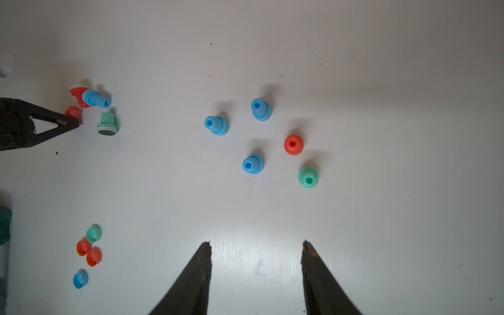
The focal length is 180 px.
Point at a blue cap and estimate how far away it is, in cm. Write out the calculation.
Position in the image: (261, 109)
Edges: (258, 98), (264, 121)
Size in the image = √((264 - 258)² + (121 - 98)²) = 24 px
True size ≈ 3.3 cm
Distance = focal length × true size / size in the image = 180 × 3.3 / 24 = 24.8 cm
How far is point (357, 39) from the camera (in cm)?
23.6
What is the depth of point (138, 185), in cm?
30.5
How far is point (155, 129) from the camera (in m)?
0.300
